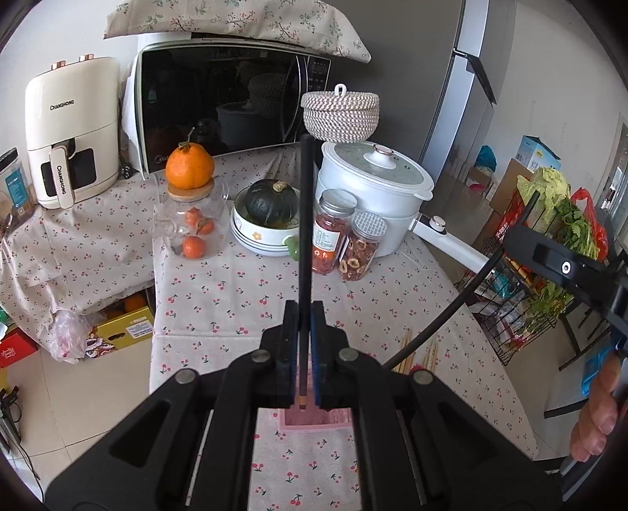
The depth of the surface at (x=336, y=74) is 0.654 m.
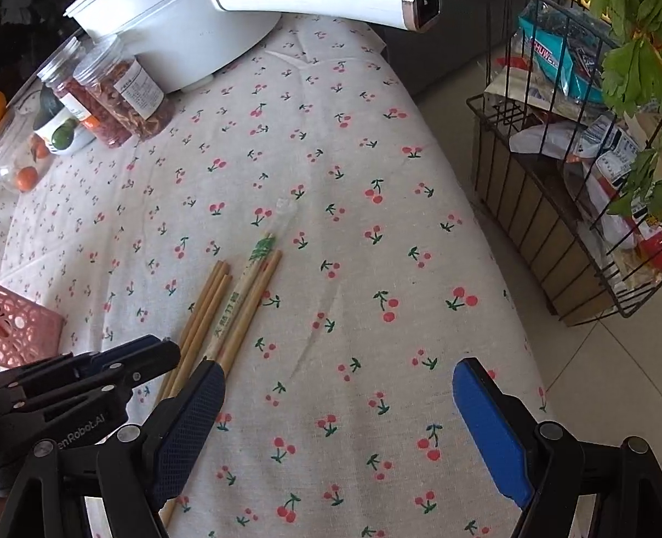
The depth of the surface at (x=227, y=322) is 0.200 m.
